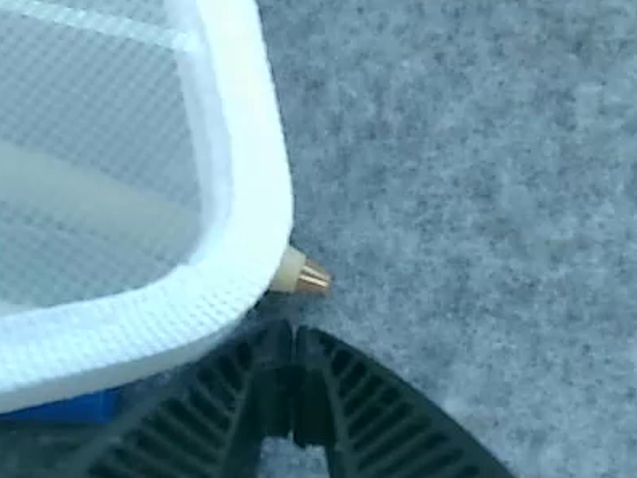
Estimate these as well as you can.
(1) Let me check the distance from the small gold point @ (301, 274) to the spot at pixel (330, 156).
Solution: 2.5 centimeters
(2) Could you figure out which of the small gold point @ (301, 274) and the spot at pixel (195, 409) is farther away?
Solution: the small gold point @ (301, 274)
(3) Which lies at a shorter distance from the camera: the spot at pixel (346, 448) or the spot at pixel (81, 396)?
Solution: the spot at pixel (346, 448)
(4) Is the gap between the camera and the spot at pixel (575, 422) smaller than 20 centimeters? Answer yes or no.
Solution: yes
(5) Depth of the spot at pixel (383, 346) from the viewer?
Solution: 13.8 centimeters
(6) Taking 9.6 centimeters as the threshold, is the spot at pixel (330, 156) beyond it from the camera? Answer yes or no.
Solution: yes
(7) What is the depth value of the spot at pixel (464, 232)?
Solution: 14.0 centimeters
